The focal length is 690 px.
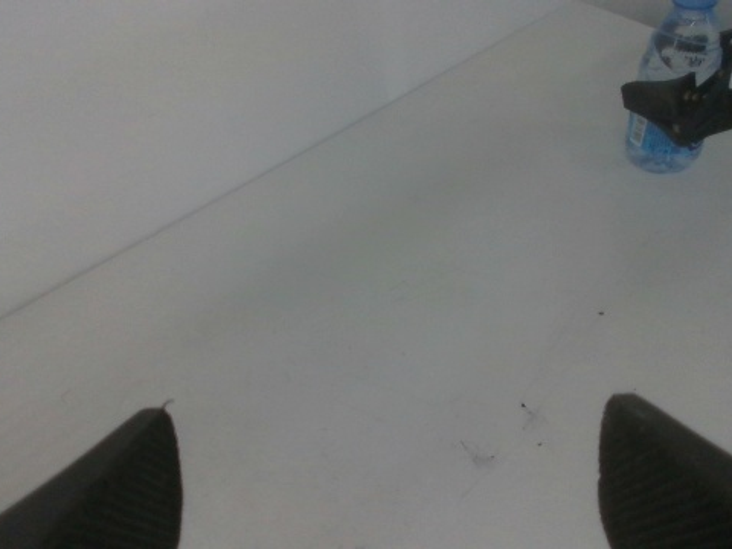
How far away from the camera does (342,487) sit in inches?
17.86

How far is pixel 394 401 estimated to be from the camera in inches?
19.33

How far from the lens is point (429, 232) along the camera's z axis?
1.973 feet

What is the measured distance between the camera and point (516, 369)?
49.4cm

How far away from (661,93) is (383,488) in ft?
1.232

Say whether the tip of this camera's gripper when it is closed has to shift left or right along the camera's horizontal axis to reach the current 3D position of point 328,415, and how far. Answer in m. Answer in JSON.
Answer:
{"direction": "left", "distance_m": 0.032}

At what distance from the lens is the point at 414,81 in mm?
753

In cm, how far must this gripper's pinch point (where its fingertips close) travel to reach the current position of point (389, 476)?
35.1

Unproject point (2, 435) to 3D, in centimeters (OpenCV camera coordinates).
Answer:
(-27.4, 12.1, 52.5)

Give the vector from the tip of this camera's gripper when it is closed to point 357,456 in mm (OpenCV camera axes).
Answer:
(-11, 94, 348)

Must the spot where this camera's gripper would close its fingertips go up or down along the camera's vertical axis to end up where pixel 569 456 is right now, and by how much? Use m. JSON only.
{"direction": "down", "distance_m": 0.088}

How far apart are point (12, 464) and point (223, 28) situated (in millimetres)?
378

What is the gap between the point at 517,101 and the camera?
71.2 centimetres

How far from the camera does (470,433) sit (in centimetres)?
46.5

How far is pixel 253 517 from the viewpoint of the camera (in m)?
0.449

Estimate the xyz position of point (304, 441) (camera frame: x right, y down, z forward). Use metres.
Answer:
(-0.043, 0.116, 0.481)

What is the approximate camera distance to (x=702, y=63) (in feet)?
1.728

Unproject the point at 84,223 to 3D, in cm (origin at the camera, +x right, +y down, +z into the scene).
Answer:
(-24.4, -4.4, 60.6)

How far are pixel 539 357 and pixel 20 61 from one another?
430mm

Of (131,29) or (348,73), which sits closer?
(131,29)

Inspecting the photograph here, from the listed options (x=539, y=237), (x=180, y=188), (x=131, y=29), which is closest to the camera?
(x=131, y=29)

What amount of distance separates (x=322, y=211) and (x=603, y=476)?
538mm

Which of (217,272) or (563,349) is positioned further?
(217,272)

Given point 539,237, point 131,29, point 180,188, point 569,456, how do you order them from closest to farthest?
point 569,456 < point 131,29 < point 539,237 < point 180,188

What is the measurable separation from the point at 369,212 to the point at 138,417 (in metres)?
0.528

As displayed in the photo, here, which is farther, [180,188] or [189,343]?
[180,188]

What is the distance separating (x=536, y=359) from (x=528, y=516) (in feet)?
0.383
